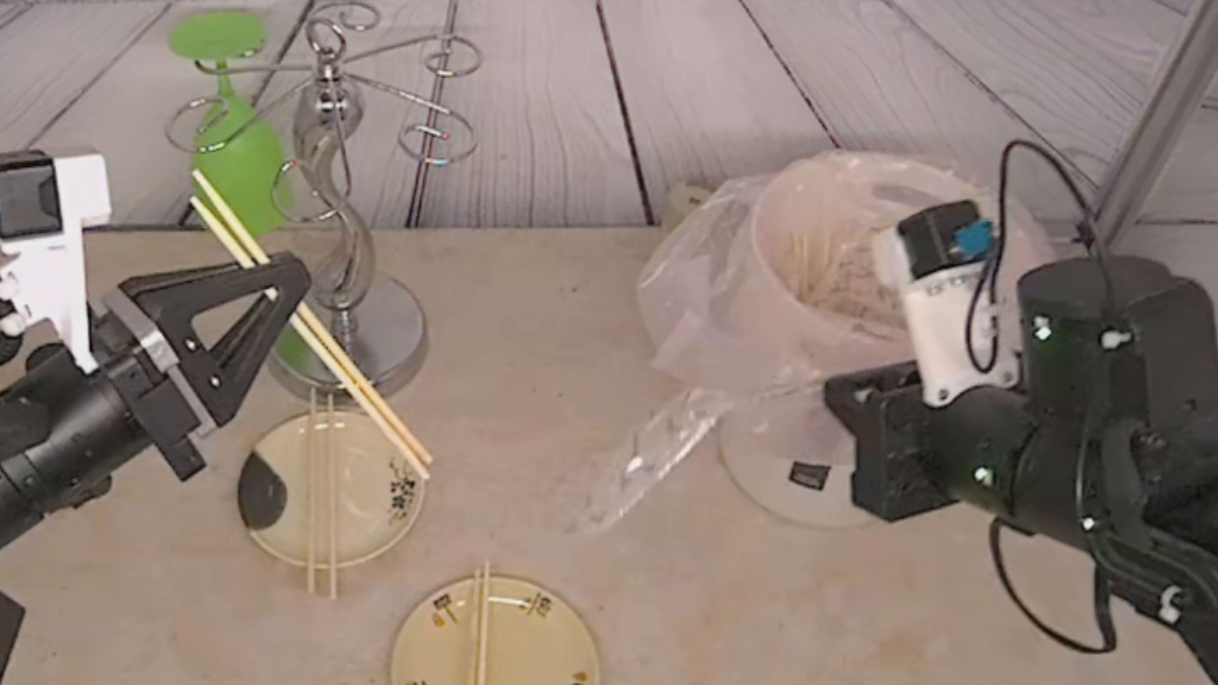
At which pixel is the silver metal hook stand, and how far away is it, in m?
(339, 49), 0.910 m
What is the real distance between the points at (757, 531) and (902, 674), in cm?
15.2
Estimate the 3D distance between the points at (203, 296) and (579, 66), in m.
0.66
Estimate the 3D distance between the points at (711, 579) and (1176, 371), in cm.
54.7
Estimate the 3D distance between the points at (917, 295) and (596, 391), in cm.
52.4
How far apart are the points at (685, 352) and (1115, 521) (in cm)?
41.8
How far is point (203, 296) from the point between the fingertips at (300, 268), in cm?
5.2
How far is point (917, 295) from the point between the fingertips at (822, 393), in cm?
11.1
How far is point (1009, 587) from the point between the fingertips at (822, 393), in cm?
14.9
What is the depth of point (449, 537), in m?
1.02
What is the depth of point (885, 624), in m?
0.97
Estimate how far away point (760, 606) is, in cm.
99.0
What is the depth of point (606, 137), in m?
1.19
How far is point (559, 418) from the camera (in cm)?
110.1
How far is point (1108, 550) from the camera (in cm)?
49.9
